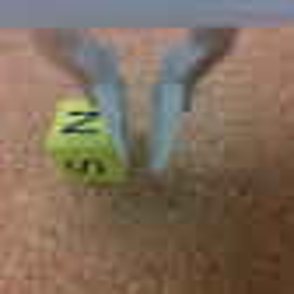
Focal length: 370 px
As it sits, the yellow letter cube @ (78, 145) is 34 millimeters tall.
